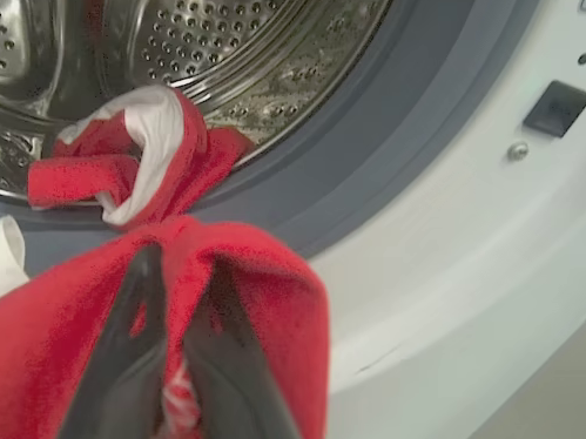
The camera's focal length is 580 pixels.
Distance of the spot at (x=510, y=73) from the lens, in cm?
Approximately 25.3 cm.

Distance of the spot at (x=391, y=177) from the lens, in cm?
26.2 cm or so.

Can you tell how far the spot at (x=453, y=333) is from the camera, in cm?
Looks like 31.6 cm.

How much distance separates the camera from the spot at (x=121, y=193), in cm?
Roughly 27.9 cm from the viewpoint.

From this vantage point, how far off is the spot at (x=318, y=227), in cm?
It's about 26.8 cm away.

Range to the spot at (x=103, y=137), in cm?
28.9 cm or so.

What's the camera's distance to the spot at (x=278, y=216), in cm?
Roughly 27.4 cm.

